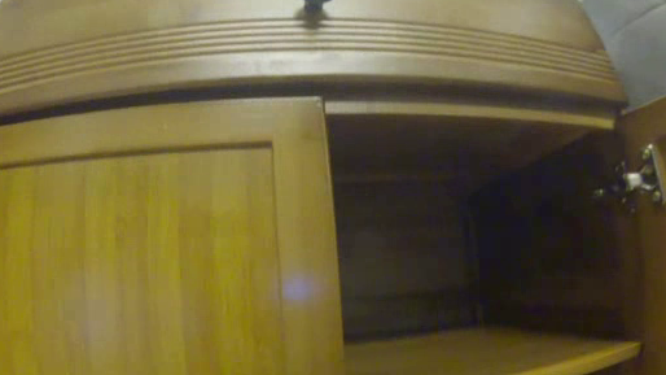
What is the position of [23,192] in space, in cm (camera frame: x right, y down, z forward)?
(-19.1, -0.2, 20.8)

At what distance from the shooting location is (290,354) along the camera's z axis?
8.86 inches

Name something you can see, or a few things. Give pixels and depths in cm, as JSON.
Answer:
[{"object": "wooden cabinet", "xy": [136, 279], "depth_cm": 21.4}]

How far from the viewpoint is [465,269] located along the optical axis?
0.647 metres

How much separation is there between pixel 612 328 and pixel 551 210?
0.180 m

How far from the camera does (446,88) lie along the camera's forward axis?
0.932 ft

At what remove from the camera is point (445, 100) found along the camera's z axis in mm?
283

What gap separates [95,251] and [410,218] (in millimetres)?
496

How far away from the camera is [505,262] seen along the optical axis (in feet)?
1.849

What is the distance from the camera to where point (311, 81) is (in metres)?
0.263

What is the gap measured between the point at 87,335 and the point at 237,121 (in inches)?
6.89

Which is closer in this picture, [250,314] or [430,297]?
[250,314]

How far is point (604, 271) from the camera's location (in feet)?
1.194

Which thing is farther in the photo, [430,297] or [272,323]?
[430,297]

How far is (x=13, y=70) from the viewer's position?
0.758 ft

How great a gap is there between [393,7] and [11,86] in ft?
0.960

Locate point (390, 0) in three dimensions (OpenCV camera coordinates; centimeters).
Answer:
(4.8, -16.8, 29.7)

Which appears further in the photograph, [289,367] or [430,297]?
[430,297]
